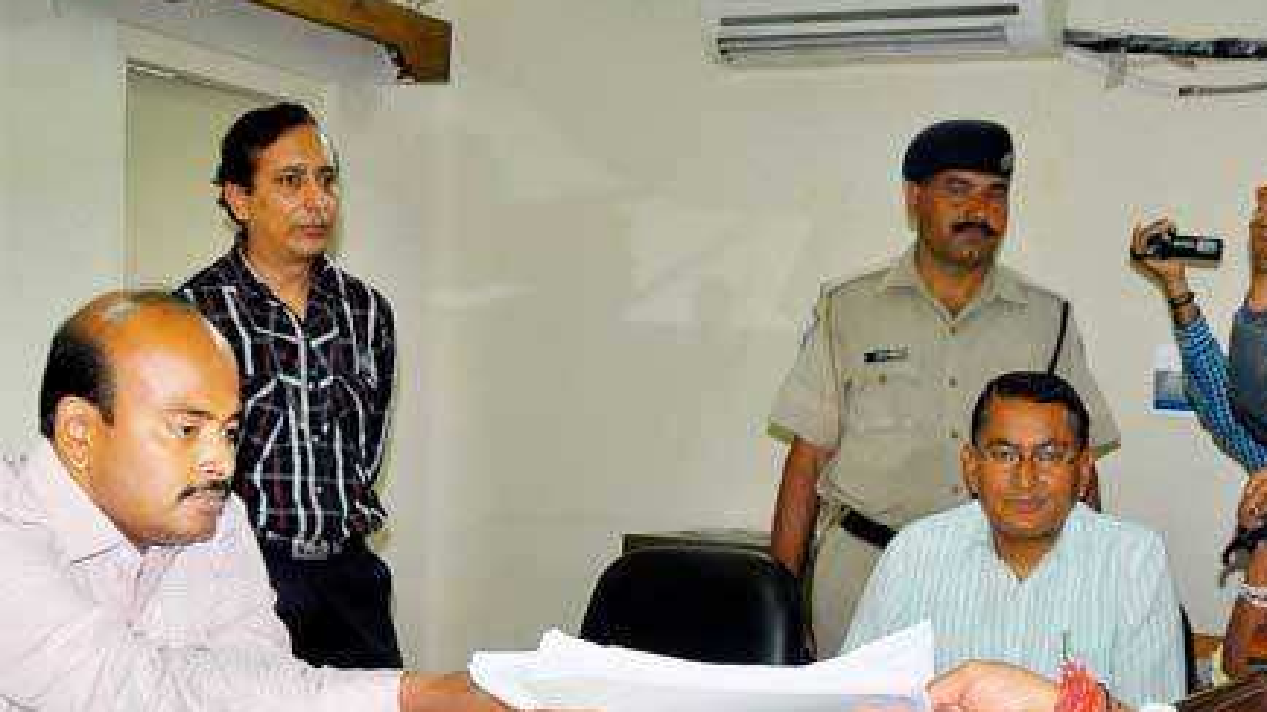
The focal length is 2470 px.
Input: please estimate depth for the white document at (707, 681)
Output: Roughly 1.61 m
